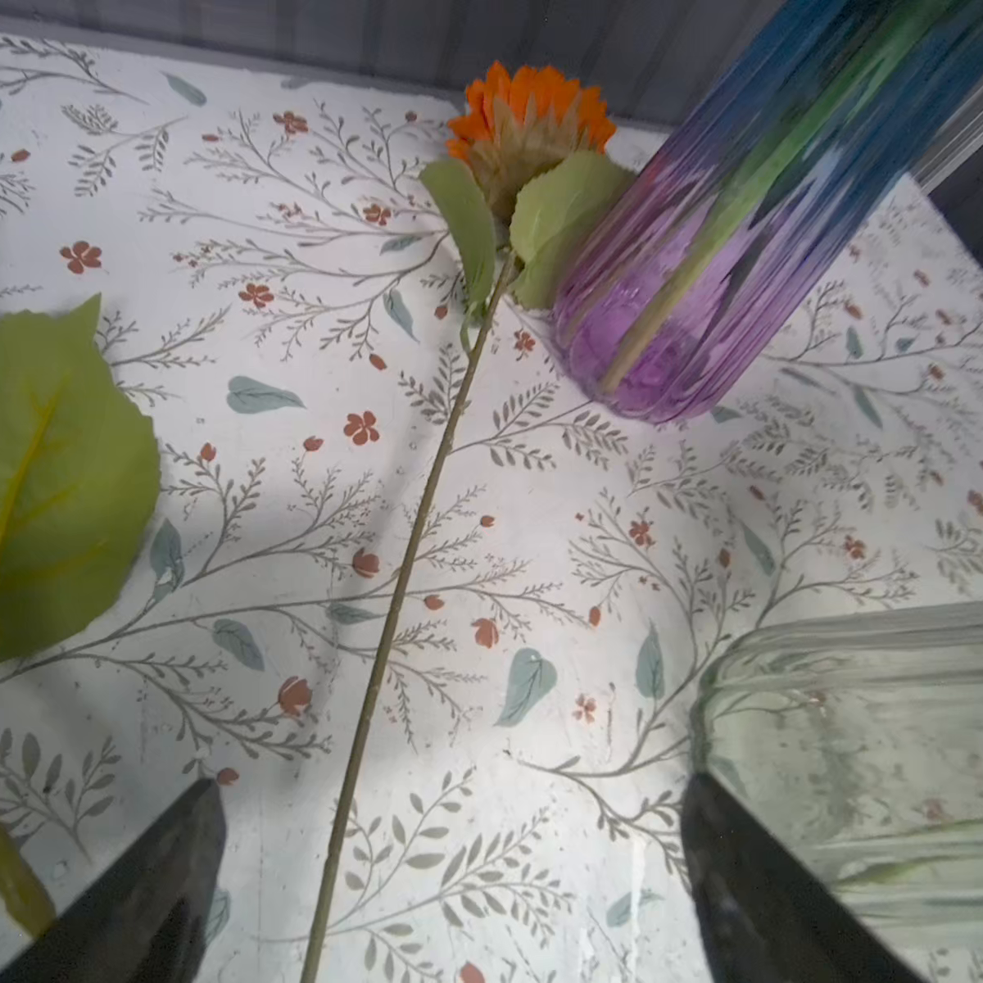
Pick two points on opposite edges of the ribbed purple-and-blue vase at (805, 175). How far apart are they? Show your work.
Actual size: about 7.4 cm
Edges: (710, 92), (859, 223)
Size in pixels = sqrt((859 - 710)^2 + (223 - 92)^2) = 198 px
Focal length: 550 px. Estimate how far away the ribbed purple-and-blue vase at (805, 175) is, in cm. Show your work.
Depth = focal length * actual size / size in pixels = 550 * 7.4 / 198 = 20.6 cm
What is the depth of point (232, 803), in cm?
17.8
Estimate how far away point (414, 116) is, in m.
0.356
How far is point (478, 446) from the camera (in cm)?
26.5
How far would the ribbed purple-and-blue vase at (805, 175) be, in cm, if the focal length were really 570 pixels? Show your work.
Depth = focal length * actual size / size in pixels = 570 * 7.4 / 198 = 21.3 cm
